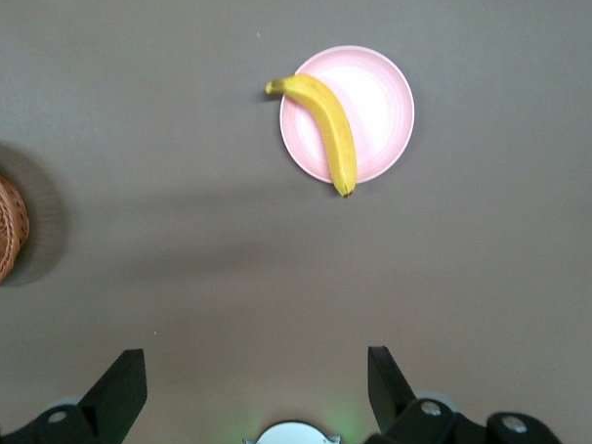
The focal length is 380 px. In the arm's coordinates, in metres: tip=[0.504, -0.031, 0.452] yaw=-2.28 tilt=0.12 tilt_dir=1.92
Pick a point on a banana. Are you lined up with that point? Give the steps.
Banana: pixel (302, 87)
Going straight down, the gripper lands at: (289, 190)
Gap right in the image ≈ 0.020 m
Gap up in the image ≈ 0.154 m
Image right, in the arm's axes = (cos(yaw), sin(yaw)) = (cos(-2.28), sin(-2.28)) = (-0.651, -0.759)
Image up, in the arm's axes = (-sin(yaw), cos(yaw)) = (0.759, -0.651)
Move = gap right × image right + gap up × image up = 0.020 × (-0.651, -0.759) + 0.154 × (0.759, -0.651) = (0.104, -0.115) m
Target = tip + move = (0.504, -0.031) + (0.104, -0.115) = (0.608, -0.146) m
Length of the move = √(0.104² + (-0.115)²) = 0.155 m
Lined up (within 0.02 m)? 0.155 ≥ 0.02, so no
